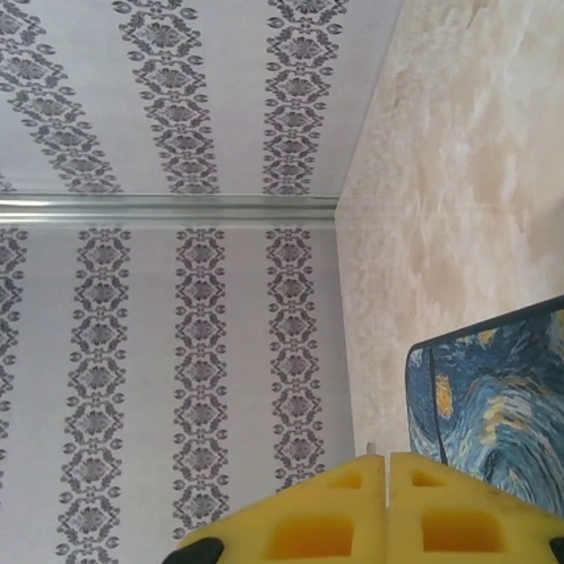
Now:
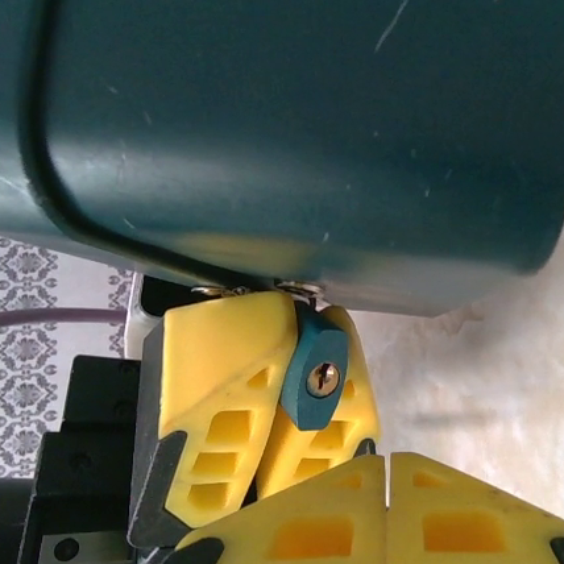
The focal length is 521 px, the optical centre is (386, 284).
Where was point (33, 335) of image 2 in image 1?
[99, 454]
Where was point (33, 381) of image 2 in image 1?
[97, 504]
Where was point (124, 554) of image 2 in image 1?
out of view
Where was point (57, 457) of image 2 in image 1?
out of view
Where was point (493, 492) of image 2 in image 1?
on the gripper
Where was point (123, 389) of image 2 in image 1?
out of view
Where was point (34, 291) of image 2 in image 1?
[102, 408]
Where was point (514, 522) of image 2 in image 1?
on the gripper
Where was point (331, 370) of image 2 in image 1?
moved
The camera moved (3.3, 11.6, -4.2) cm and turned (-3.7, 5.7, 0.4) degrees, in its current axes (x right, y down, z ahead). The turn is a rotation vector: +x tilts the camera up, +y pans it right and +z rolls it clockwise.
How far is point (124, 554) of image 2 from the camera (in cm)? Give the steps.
Same point in image 1: out of view, so can't triangulate
Estimated depth ≈ 14.9 cm
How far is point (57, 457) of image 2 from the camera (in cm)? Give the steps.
Same point in image 1: out of view, so can't triangulate
Estimated depth ≈ 14.9 cm
